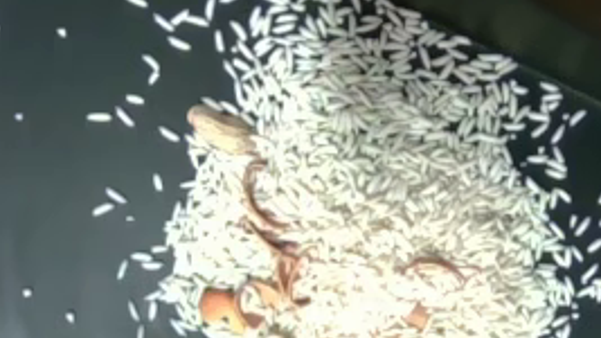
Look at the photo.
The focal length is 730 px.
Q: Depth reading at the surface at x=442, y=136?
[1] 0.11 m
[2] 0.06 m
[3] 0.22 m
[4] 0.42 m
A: [3]
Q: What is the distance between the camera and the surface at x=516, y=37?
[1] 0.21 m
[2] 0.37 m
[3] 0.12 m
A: [1]
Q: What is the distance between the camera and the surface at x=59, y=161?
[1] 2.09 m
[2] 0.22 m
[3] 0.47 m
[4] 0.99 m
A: [2]
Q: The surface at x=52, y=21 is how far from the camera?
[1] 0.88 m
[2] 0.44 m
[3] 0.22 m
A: [3]
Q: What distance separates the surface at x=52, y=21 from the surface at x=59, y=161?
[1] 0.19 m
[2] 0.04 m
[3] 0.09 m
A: [2]
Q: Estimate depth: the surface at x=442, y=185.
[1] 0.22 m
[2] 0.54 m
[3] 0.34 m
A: [1]
